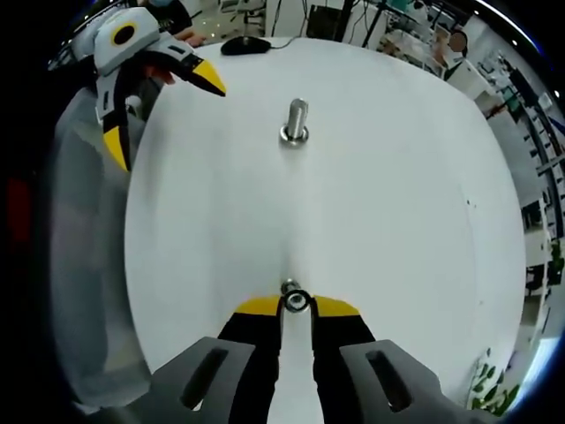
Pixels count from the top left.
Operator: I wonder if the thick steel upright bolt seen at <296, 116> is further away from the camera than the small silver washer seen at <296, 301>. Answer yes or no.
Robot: Yes.
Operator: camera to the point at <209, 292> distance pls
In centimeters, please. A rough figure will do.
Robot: The camera is 18 centimeters from the point at <209, 292>.
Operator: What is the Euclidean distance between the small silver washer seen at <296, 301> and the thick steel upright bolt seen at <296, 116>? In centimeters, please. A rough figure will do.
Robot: It comes to 18 centimeters.
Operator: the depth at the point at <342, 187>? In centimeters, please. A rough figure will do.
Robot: Estimated at 22 centimeters.
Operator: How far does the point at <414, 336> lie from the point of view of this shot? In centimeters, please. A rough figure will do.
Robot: Roughly 18 centimeters from the viewpoint.
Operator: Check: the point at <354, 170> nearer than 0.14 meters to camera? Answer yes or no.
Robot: No.
